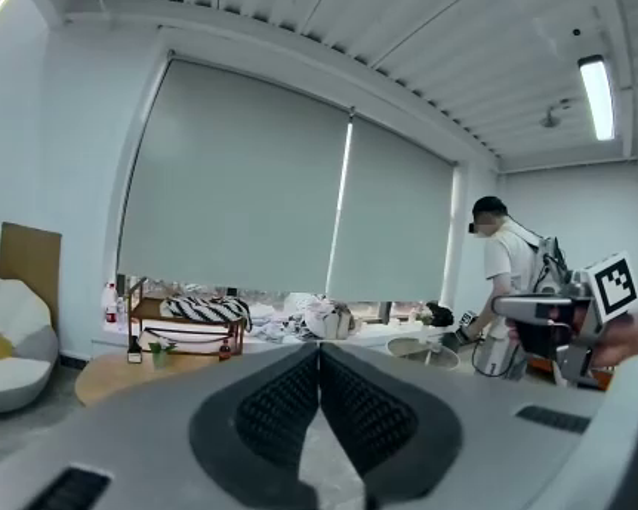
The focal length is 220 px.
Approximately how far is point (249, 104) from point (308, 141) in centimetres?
59.3

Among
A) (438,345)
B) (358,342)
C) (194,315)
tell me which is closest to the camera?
(194,315)

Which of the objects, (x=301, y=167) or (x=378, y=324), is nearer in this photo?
(x=301, y=167)

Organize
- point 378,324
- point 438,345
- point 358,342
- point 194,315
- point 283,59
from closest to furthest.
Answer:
point 194,315 → point 283,59 → point 438,345 → point 358,342 → point 378,324

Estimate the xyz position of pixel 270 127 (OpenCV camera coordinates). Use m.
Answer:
(-0.407, -1.048, 1.655)

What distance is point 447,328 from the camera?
254.6cm

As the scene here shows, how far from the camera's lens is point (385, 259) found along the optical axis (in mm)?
2288

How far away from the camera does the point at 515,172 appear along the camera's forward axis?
2588 mm

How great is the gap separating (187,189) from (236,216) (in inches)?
16.59

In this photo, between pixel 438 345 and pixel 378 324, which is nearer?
pixel 438 345

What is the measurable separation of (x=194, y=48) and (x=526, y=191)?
4.354 meters

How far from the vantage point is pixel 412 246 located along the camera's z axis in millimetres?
2430

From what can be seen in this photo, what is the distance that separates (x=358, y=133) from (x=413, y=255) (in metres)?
1.458

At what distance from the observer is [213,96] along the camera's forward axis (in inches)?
56.59

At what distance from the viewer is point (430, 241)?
2.555 meters

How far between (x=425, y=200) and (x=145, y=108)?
9.461ft

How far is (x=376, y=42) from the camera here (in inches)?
52.43

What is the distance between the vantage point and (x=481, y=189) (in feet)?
8.780

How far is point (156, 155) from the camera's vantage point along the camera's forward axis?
4.425 ft

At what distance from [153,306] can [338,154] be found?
6.202 feet

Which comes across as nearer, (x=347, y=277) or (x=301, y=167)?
(x=301, y=167)

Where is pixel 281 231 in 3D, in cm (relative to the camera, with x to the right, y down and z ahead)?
(-30.4, -19.3, 181.3)

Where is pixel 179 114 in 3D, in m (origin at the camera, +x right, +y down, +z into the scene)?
(-1.076, -1.063, 1.362)
